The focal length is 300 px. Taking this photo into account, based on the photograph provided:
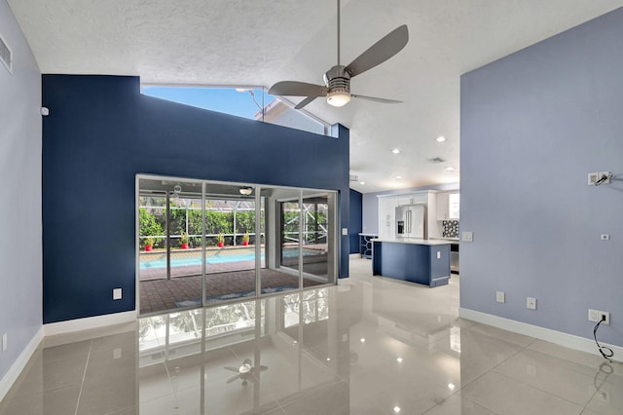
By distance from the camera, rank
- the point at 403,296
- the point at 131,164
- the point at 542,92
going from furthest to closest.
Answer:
the point at 403,296, the point at 131,164, the point at 542,92

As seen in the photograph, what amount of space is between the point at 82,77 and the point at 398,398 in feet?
16.5

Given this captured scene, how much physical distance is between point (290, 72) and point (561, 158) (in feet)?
12.8

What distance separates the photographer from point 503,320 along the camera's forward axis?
3.73m

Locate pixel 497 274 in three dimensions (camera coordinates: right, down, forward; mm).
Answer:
(2418, 865, 3828)

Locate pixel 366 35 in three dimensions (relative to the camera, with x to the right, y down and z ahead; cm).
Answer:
(71, -222, 381)

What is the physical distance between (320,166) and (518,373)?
456 cm

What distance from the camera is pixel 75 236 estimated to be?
3740 mm

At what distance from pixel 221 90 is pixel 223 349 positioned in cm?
407

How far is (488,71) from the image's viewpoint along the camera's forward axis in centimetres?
395

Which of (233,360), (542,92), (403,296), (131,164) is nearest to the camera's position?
(233,360)

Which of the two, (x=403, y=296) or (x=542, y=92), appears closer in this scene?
(x=542, y=92)

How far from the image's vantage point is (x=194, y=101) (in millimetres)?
4746

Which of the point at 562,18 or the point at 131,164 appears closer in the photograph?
the point at 562,18

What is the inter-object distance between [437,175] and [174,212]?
7022 mm

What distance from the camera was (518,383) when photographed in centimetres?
245

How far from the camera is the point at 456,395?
2266 mm

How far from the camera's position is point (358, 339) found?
11.0ft

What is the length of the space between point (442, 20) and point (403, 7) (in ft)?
1.65

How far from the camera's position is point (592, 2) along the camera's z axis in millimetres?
2906

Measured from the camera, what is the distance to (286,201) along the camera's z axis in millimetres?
6230

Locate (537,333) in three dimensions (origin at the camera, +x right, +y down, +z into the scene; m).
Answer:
(2.62, 1.46, 3.41)
